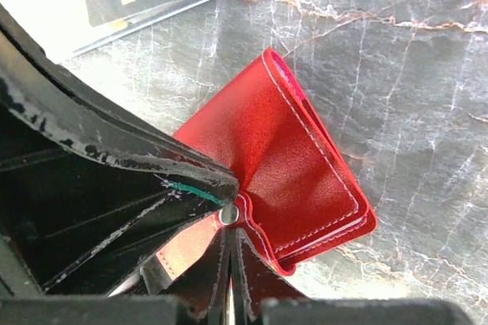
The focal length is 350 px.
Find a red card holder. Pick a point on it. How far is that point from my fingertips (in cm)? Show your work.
Where the fingertips would meet: at (231, 235), depth ≈ 14.9 cm
Red card holder: at (256, 128), depth ≈ 13.6 cm
Forward = object depth - fingertip depth = 13.6 - 14.9 = -1.3 cm
Right of the fingertips ≈ 1.0 cm
Down from the fingertips ≈ -4.3 cm
Straight-line distance = √(forward² + right² + down²) = √((-1.3)² + 1.0² + (-4.3)²) = 4.6 cm
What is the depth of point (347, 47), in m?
0.127
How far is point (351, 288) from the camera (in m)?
0.149
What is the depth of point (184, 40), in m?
0.160
